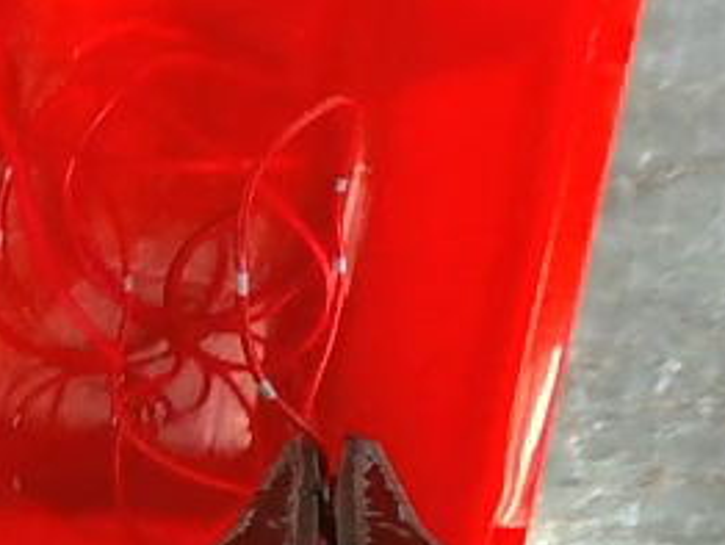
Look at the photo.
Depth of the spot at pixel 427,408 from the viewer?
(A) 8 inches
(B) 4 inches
A
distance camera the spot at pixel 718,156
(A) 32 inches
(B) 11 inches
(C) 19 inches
B
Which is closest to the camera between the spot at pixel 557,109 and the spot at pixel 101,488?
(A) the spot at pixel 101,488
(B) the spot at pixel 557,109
B
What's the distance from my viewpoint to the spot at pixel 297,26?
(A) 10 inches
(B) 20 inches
A
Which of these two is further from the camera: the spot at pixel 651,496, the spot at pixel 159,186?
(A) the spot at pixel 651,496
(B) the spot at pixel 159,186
A
